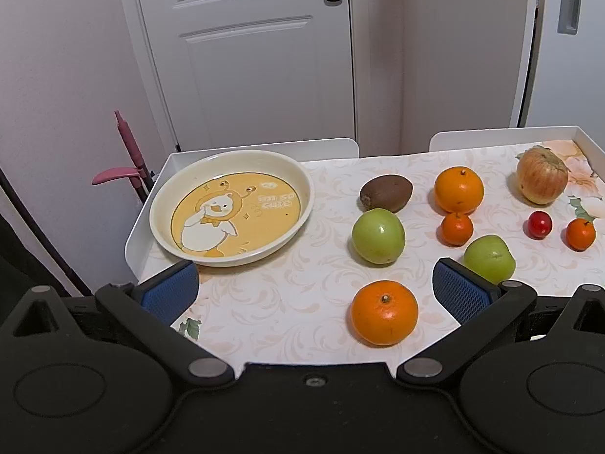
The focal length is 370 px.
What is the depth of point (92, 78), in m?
0.96
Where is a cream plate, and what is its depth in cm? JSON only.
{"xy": [233, 208], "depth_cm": 45.2}
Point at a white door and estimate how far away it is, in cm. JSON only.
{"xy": [243, 3], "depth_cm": 116.9}
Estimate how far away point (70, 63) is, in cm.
83.5
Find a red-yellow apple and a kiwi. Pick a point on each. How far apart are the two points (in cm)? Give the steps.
Red-yellow apple: at (542, 175), depth ≈ 38.3 cm
Kiwi: at (385, 193), depth ≈ 41.4 cm
Offset in the image plane ≈ 19.6 cm
Depth offset = 41.4 - 38.3 = 3.1 cm
Distance = √(offset in the image plane² + depth offset²) = √(19.6² + 3.1²) = 19.8 cm
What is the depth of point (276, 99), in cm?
140.6
